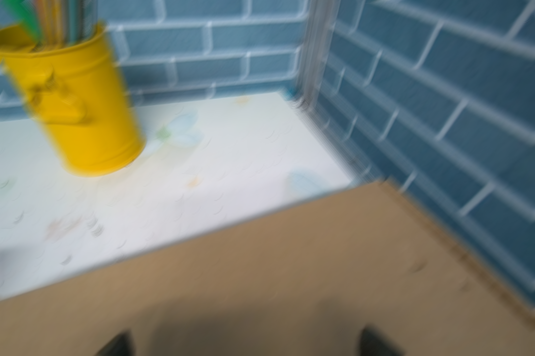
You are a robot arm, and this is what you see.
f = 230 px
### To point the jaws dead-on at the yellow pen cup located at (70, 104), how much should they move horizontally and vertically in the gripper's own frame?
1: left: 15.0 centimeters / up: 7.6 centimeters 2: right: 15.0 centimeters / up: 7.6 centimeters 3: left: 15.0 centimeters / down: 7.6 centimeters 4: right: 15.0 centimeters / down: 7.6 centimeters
1

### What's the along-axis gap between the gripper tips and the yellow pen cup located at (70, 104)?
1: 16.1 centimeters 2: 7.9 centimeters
1

